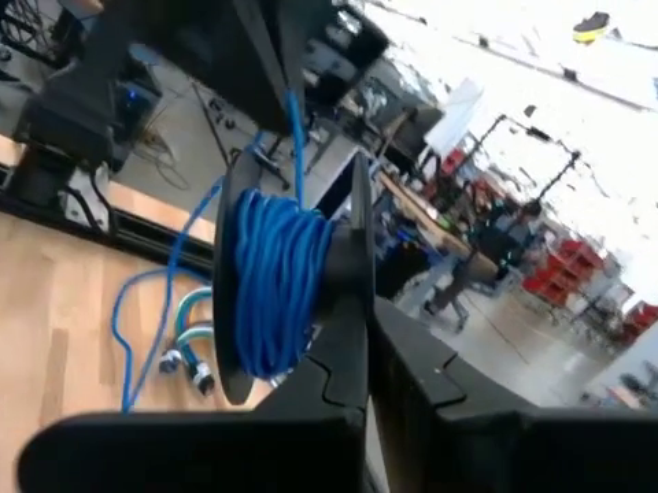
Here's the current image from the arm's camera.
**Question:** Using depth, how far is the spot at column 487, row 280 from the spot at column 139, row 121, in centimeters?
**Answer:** 272.6 centimeters

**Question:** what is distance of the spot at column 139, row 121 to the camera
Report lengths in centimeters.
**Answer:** 235.9 centimeters

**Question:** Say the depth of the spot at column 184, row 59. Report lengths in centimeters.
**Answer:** 18.7 centimeters

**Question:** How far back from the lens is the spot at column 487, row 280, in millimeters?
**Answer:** 3498 millimeters

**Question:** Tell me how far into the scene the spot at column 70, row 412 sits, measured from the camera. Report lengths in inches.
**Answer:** 13.6 inches

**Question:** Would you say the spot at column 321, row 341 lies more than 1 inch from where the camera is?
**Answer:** Yep

